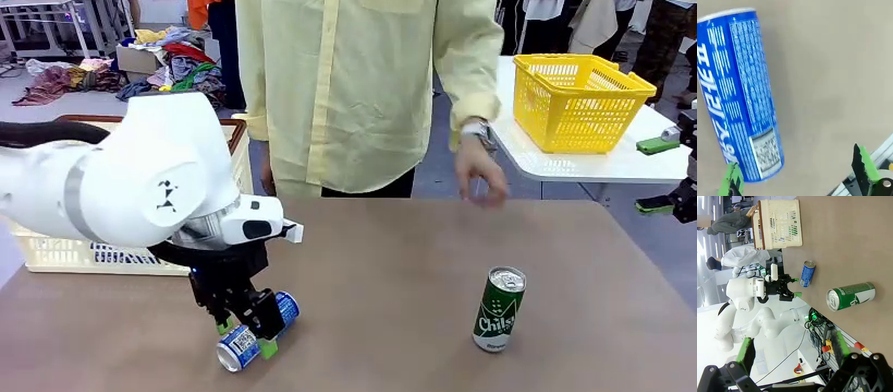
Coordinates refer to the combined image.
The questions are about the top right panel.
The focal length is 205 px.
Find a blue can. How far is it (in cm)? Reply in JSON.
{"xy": [736, 91], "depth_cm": 13.2}
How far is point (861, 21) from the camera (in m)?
0.186
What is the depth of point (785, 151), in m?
0.223
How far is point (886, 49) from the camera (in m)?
0.204
